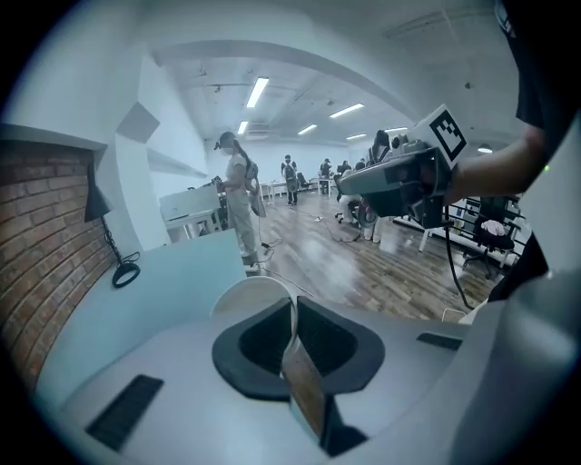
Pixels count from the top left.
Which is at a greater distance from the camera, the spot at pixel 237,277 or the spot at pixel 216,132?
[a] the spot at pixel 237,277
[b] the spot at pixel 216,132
[b]
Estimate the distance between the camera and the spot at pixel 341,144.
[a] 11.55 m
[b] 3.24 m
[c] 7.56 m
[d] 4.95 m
[d]
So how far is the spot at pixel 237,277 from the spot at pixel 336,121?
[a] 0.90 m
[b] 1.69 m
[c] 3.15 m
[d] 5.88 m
[d]
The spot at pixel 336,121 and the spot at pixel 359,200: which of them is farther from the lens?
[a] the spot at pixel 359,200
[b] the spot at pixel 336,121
[b]
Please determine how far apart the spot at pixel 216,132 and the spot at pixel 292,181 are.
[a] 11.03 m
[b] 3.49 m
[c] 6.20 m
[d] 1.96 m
[b]
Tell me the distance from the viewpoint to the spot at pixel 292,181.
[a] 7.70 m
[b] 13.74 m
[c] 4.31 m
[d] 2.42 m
[c]
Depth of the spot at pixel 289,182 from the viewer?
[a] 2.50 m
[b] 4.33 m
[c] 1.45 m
[b]
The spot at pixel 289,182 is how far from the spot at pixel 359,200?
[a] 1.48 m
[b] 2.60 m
[b]
